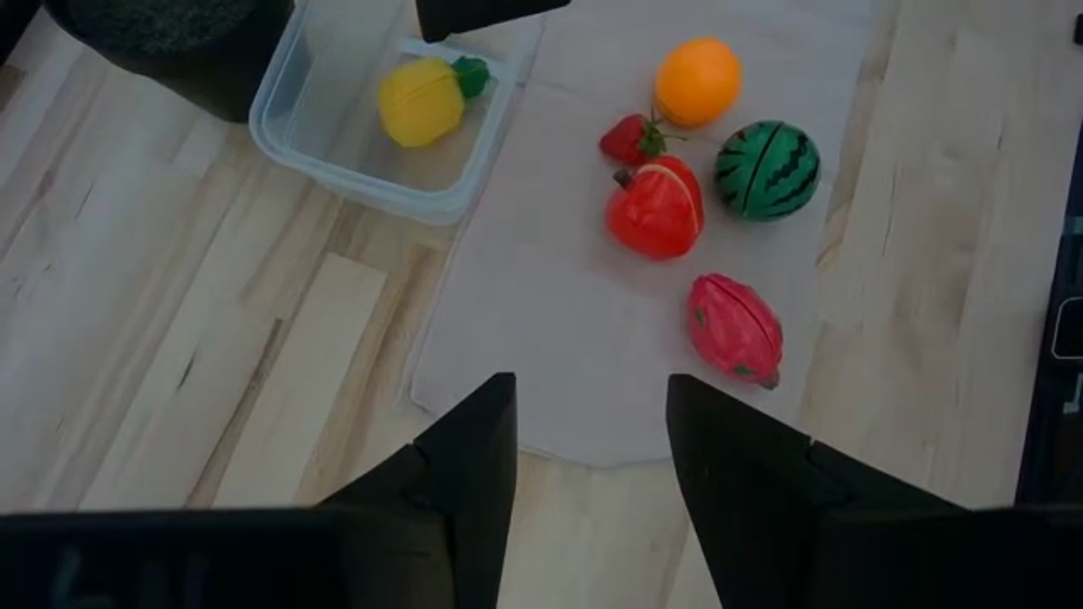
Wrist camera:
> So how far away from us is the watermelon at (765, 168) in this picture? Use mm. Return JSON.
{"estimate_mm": 322}
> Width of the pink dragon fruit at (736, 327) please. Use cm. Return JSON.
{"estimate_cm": 5.8}
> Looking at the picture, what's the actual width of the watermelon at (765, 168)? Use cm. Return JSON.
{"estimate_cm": 6.0}
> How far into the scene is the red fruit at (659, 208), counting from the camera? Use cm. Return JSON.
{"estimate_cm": 32.4}
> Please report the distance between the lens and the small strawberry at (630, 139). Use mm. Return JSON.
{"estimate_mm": 355}
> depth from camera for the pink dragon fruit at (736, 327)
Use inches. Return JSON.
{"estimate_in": 12.5}
